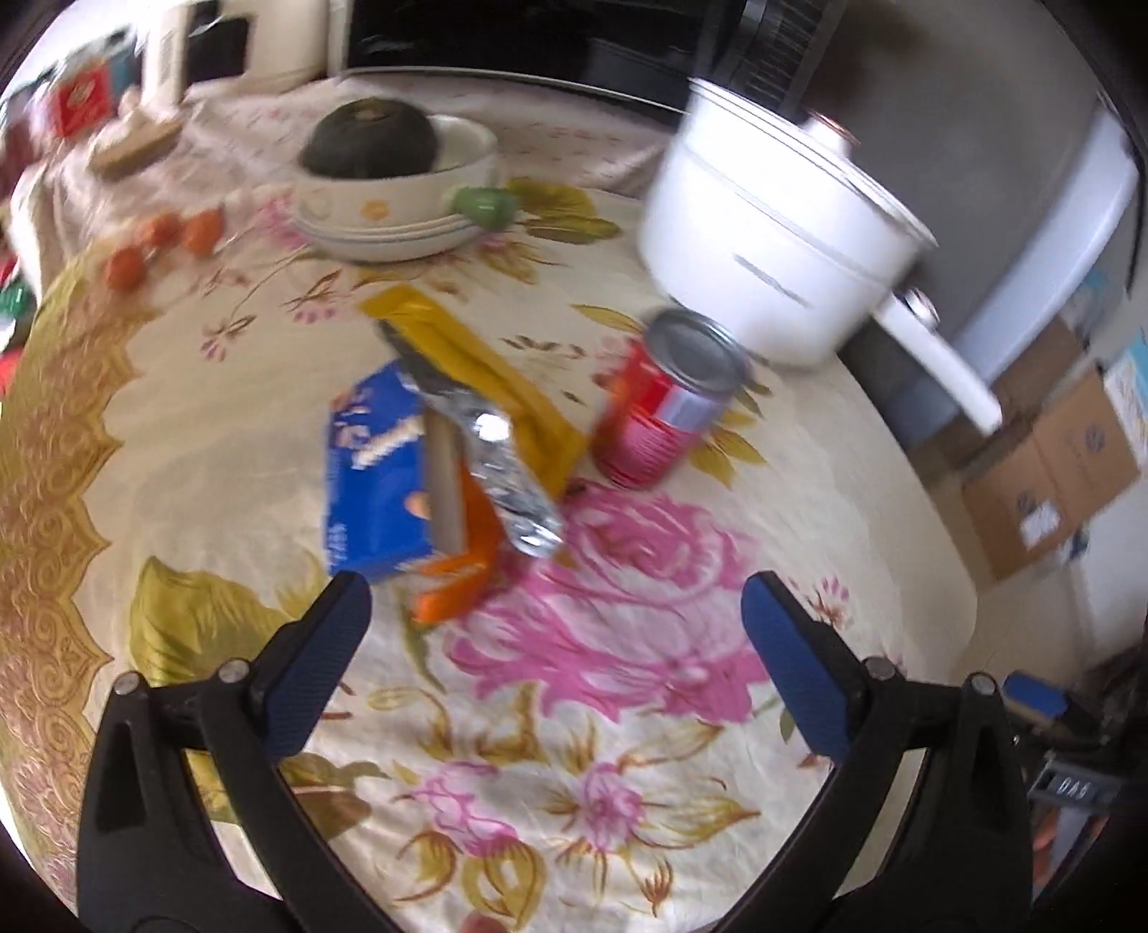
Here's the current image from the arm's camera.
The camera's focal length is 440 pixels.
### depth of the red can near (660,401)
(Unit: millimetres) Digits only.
169

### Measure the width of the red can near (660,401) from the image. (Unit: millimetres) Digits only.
45

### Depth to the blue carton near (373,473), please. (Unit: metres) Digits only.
0.160

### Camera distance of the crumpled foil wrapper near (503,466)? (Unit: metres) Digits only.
0.158

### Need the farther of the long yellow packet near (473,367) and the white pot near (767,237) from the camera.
white pot

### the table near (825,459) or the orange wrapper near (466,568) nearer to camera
orange wrapper

